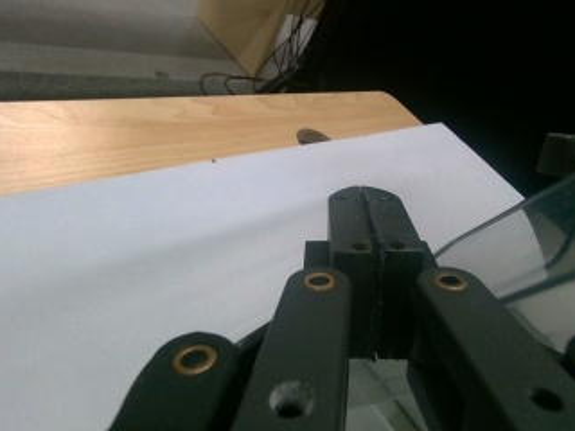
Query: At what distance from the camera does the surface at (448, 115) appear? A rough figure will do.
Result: around 111 centimetres
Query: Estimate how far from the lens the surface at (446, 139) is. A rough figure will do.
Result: around 52 centimetres
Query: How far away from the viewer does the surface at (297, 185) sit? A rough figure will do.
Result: around 32 centimetres
